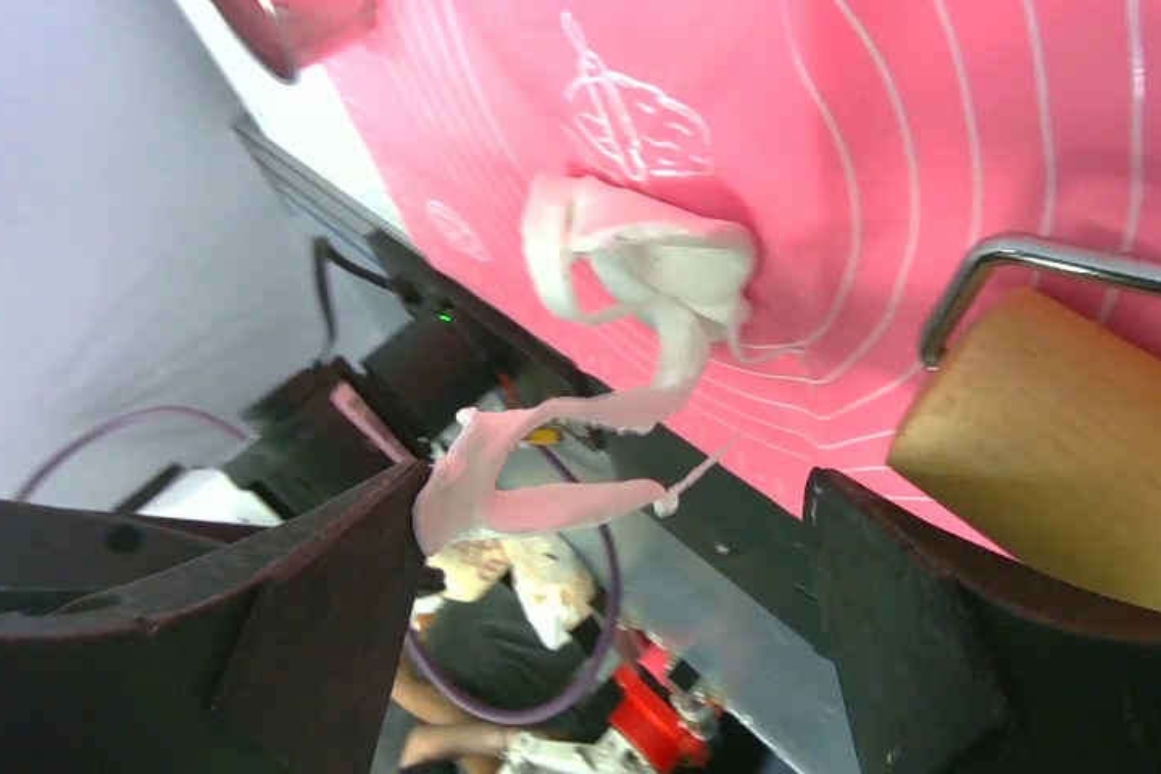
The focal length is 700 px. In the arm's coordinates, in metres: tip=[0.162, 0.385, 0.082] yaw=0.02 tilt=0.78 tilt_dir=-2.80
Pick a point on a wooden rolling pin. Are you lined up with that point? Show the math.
Wooden rolling pin: pixel (1127, 479)
Going straight down, the gripper lands at: (805, 284)
Error right in the picture: about 0.067 m
Error up in the picture: about 0.048 m (measured in the arm's xy plane; from this camera angle, the point appears below the landing spot)
Picture right, in the arm's axes = (cos(yaw), sin(yaw)) = (cos(0.02), sin(0.02)) = (1.000, 0.020)
Picture up, in the arm's axes = (-sin(yaw), cos(yaw)) = (-0.020, 1.000)
Move = error right * picture right + error up * picture up = 0.067 * (1.000, 0.020) + 0.048 * (-0.020, 1.000) = (0.066, 0.049) m
Goal = tip + move = (0.162, 0.385) + (0.066, 0.049) = (0.228, 0.434) m
Distance to move = sqrt(0.066^2 + 0.049^2) = 0.082 m
Lined up (within 0.02 m)? 0.082 >= 0.02, so no
